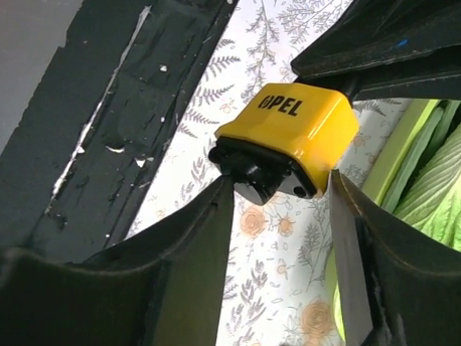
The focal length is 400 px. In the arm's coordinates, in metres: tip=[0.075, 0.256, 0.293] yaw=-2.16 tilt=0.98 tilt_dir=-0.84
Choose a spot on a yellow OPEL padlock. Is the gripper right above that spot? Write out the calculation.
Yellow OPEL padlock: at (293, 132)
Where the gripper would land: (282, 181)
Error right in the picture ≈ 0.000 m
Error up in the picture ≈ 0.018 m
Picture right, in the arm's axes = (cos(yaw), sin(yaw)) = (cos(-2.16), sin(-2.16)) = (-0.556, -0.831)
Picture up, in the arm's axes = (-sin(yaw), cos(yaw)) = (0.831, -0.556)
Move = error right × picture right + error up × picture up = 0.000 × (-0.556, -0.831) + 0.018 × (0.831, -0.556) = (0.015, -0.010) m
Goal = tip + move = (0.075, 0.256) + (0.015, -0.010) = (0.090, 0.246) m
Length of the move = √(0.015² + (-0.010)²) = 0.018 m
Lined up (within 0.02 m)? 0.018 < 0.02, so yes
